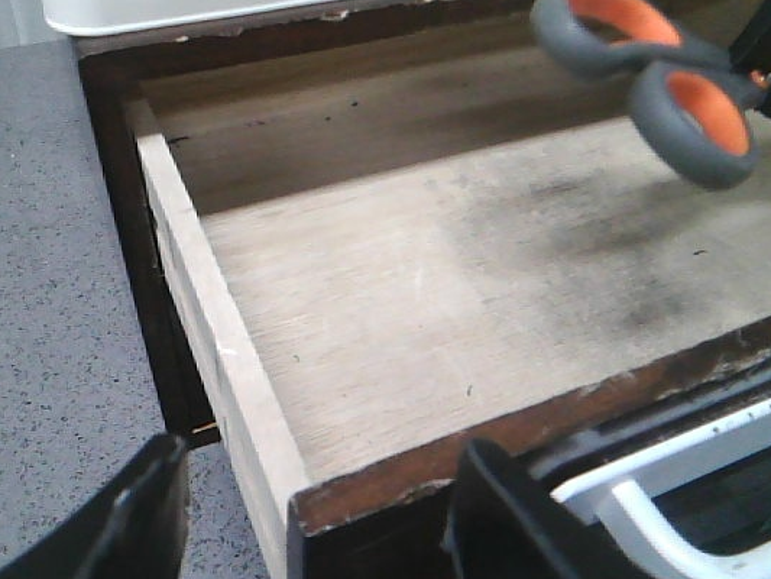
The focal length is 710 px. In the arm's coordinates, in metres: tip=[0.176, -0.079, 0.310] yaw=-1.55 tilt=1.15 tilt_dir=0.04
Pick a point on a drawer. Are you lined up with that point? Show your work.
Drawer: pixel (430, 248)
Going straight down, the gripper lands at: (322, 567)
Gap right in the picture ≈ 0.044 m
Gap up in the picture ≈ 0.165 m
Picture right, in the arm's axes = (cos(yaw), sin(yaw)) = (cos(-1.55), sin(-1.55)) = (0.021, -1.000)
Picture up, in the arm's axes = (-sin(yaw), cos(yaw)) = (1.000, 0.021)
Move = gap right * picture right + gap up * picture up = 0.044 * (0.021, -1.000) + 0.165 * (1.000, 0.021) = (0.166, -0.041) m
Target = tip + move = (0.176, -0.079) + (0.166, -0.041) = (0.342, -0.120) m
Length of the move = sqrt(0.166^2 + (-0.041)^2) = 0.171 m
Lined up (within 0.02 m)? 0.171 >= 0.02, so no
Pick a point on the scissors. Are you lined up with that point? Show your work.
Scissors: pixel (693, 91)
Going straight down, the gripper lands at: (322, 567)
Gap right in the picture ≈ 0.116 m
Gap up in the picture ≈ 0.144 m
Picture right, in the arm's axes = (cos(yaw), sin(yaw)) = (cos(-1.55), sin(-1.55)) = (0.021, -1.000)
Picture up, in the arm's axes = (-sin(yaw), cos(yaw)) = (1.000, 0.021)
Move = gap right * picture right + gap up * picture up = 0.116 * (0.021, -1.000) + 0.144 * (1.000, 0.021) = (0.146, -0.113) m
Target = tip + move = (0.176, -0.079) + (0.146, -0.113) = (0.322, -0.192) m
Length of the move = sqrt(0.146^2 + (-0.113)^2) = 0.185 m
Lined up (within 0.02 m)? 0.185 >= 0.02, so no
